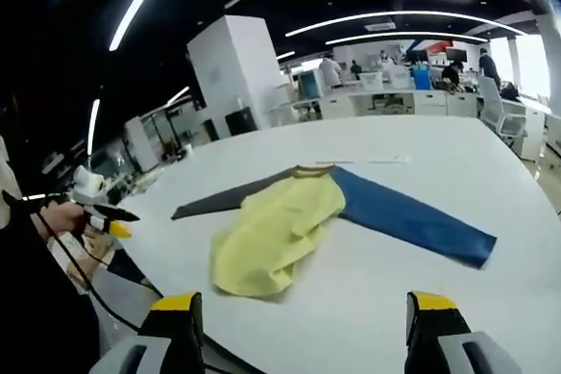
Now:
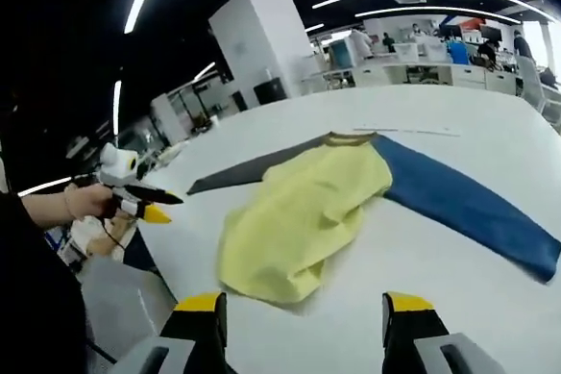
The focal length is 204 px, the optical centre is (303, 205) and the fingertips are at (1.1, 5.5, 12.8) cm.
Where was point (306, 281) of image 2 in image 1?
[282, 278]
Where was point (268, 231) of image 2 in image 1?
[249, 246]
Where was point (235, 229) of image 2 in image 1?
[223, 247]
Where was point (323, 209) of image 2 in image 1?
[291, 227]
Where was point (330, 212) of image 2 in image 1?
[297, 230]
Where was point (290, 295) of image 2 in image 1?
[272, 288]
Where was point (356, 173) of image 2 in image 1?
[317, 199]
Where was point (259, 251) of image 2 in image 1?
[244, 260]
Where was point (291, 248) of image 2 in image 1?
[268, 257]
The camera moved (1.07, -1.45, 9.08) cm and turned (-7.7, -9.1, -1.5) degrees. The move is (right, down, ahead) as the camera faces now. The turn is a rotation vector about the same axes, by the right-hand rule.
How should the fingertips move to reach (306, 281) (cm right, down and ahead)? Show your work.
Match in image 1: (282, 278)
Lens distortion: small
Without the rotation = (282, 278) rotated by (7.7, 9.1, 1.5) degrees = (313, 248)
Disparity in y = 248 − 281 = -33 px
Pixels from centre = 248 − 205 = 43 px
Depth = (focal length × move down − pixels from centre × move ahead) ÷ disparity = (204 × (-1.45) − 43 × 9.08) ÷ (-33) = (-295.8 − 390.44) ÷ (-33) = -686.24 ÷ (-33) = 20.8 cm
Right of the camera ≈ 0.4 cm
Down from the camera ≈ 8.1 cm
From the fingertips = (right, down, depth) − fingertips = (0.4, 8.1, 20.8) − (1.1, 5.5, 12.8) = (-0.7, 2.6, 8.0) cm
If I closed now, would that point be between the fingertips? no
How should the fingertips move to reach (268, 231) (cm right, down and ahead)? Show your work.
Match in image 1: (249, 246)
Lens distortion: too large to triangulate
Estimated depth ≈ 31.1 cm
Right of the camera = (x − centre x) × depth ÷ focal length = (268 − 303) × 31.1 ÷ 204 = -5.3 cm
Down from the camera = (y − centre y) × depth ÷ focal length = (231 − 205) × 31.1 ÷ 204 = 4.0 cm
From the fingertips = (right, down, depth) − fingertips = (-5.3, 4.0, 31.1) − (1.1, 5.5, 12.8) = (-6.4, -1.5, 18.3) cm
If I closed now, would that point be between the fingertips? no
